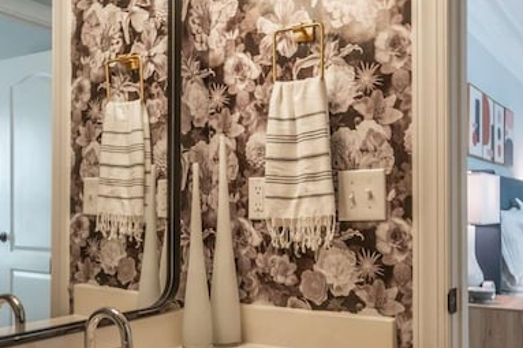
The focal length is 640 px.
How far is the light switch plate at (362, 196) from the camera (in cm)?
157.4
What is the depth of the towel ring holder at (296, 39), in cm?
165.4
